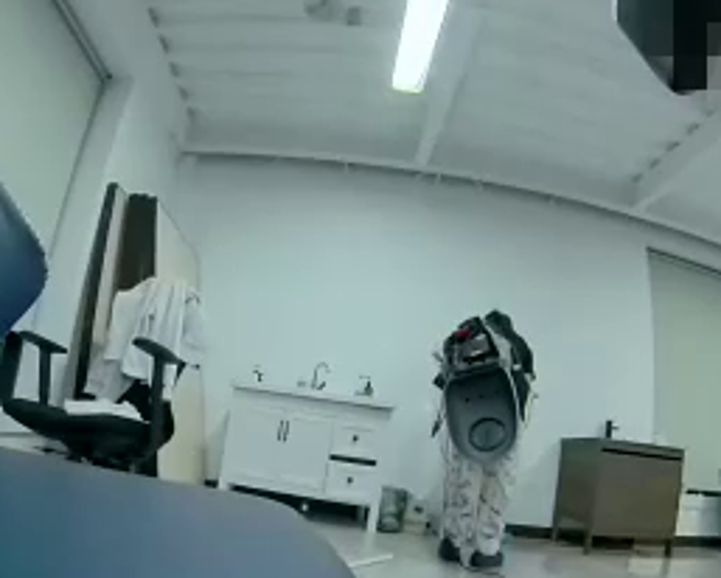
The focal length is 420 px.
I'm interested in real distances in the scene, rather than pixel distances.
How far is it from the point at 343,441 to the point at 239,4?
109.32 inches

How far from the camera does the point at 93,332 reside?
6.388 ft

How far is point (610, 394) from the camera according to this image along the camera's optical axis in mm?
3335

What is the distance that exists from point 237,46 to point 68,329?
2.17m

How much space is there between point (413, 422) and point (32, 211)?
283.1 cm

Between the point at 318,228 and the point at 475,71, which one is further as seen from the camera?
the point at 318,228

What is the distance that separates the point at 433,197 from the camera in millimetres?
3703

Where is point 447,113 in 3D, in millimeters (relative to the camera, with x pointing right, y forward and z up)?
(619, 3001, 1213)

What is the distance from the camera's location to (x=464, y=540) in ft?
6.22

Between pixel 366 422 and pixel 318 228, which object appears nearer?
pixel 366 422

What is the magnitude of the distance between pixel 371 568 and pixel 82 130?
295.4cm

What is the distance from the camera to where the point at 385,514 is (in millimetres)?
2525

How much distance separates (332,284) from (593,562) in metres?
2.61

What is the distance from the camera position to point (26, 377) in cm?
180.5

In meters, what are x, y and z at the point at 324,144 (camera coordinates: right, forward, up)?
(-0.274, 3.583, 1.214)

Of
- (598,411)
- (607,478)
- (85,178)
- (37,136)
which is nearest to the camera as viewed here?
(37,136)

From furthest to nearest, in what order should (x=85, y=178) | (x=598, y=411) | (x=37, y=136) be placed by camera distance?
(x=598, y=411), (x=85, y=178), (x=37, y=136)

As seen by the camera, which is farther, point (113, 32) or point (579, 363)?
point (579, 363)

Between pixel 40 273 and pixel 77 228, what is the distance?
2.06 metres

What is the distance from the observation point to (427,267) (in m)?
3.48

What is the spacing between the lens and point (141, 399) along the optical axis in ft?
5.33

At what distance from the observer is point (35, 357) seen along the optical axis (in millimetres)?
1853

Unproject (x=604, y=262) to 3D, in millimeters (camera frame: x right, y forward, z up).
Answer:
(2163, 3749, 296)
